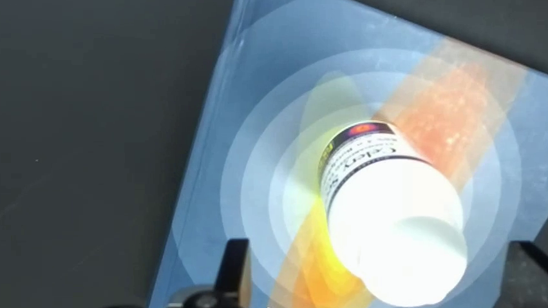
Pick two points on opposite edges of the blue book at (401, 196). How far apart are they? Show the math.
Real size ≈ 20.7 cm
Edges: (196, 137), (536, 236)
Size in pixels = sqrt((536 - 196)^2 + (236 - 137)^2) = 354 px
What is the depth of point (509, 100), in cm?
25.0
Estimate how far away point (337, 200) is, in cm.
19.4
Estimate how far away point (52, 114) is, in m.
0.29
